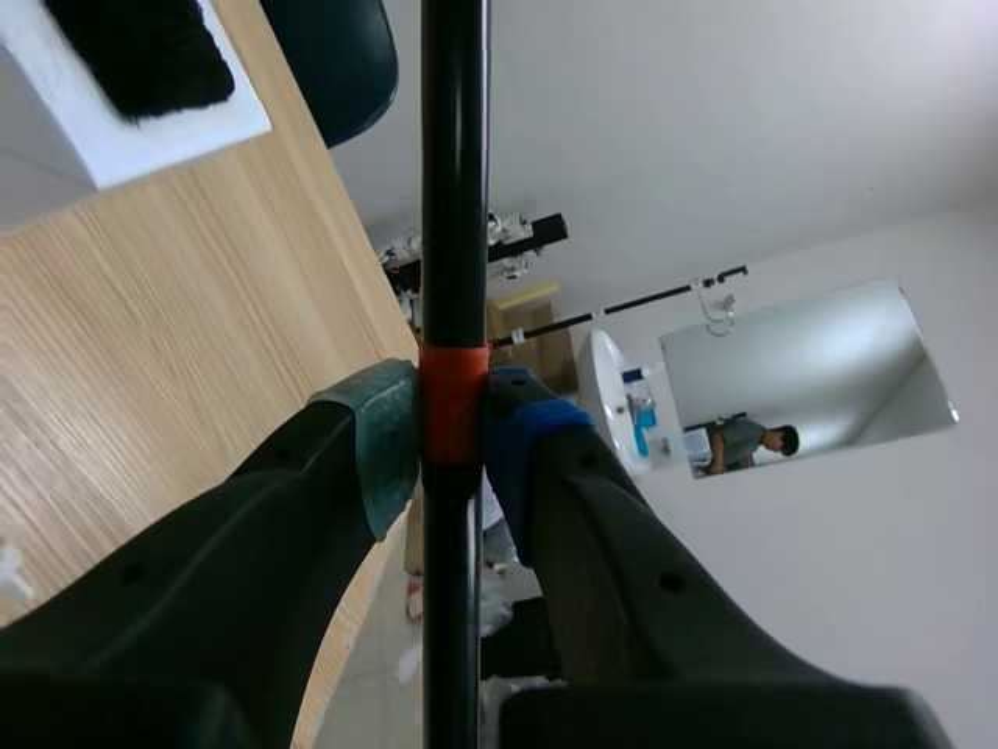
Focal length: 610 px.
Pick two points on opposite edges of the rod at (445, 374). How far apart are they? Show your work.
Real span ≈ 1.2 cm
Edge pixels: (421, 374), (484, 374)
Span in pixels = 484 - 421 = 63 px
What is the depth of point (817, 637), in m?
2.110
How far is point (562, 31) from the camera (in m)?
1.463
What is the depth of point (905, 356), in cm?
225.8
